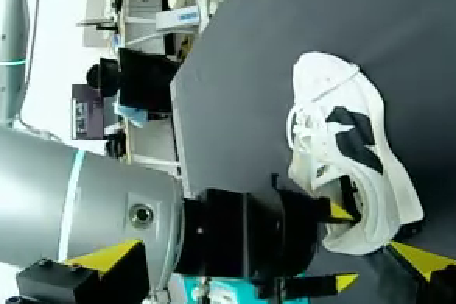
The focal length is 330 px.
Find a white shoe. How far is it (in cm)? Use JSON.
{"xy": [335, 130], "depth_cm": 38.6}
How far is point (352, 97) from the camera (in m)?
0.402
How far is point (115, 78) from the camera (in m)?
2.152
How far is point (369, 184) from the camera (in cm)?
34.8
